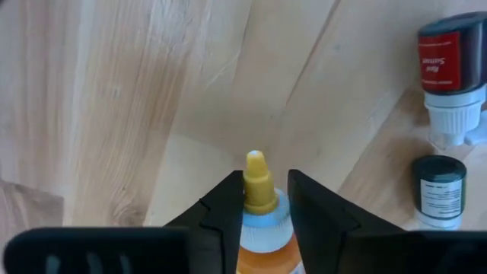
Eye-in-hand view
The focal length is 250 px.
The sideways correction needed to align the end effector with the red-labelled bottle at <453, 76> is 62mm to the right.
